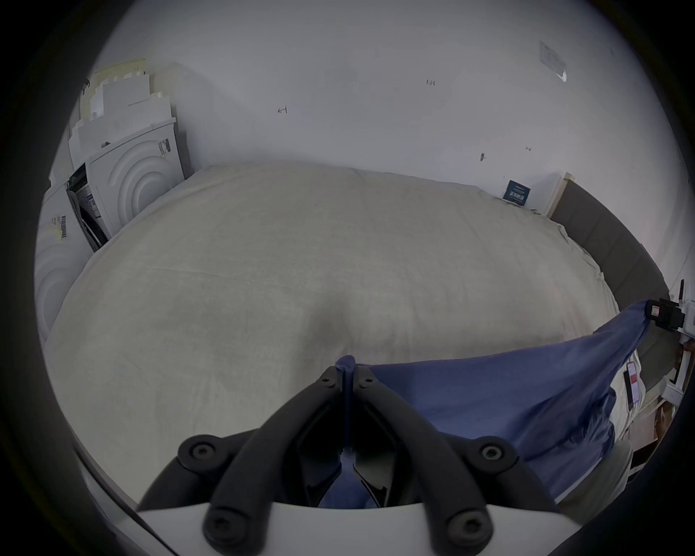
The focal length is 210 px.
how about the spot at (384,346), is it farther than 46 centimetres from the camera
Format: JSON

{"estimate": false}

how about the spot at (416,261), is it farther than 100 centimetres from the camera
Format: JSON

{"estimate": false}

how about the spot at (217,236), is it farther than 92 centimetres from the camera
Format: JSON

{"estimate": false}

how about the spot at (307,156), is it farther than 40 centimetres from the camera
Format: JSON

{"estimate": true}

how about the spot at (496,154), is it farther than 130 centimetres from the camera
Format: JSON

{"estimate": false}

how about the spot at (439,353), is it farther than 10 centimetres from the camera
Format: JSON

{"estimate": true}

